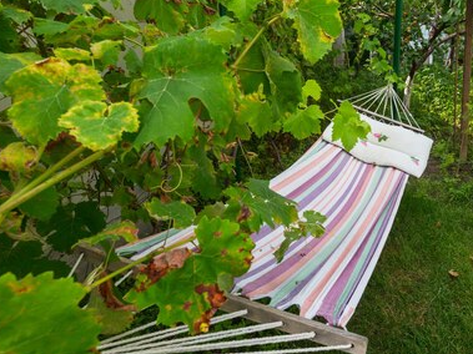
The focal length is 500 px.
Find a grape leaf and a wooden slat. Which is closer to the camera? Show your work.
Grape leaf: pixel (199, 276), depth ≈ 69.4 cm
Wooden slat: pixel (298, 324), depth ≈ 108.6 cm
Compare the depths: 69.4 < 108.6
Closer to the camera: grape leaf
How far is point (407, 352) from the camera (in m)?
1.504
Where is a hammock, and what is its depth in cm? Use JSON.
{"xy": [308, 258], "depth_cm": 143.9}
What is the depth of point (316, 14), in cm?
78.9
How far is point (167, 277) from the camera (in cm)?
68.5
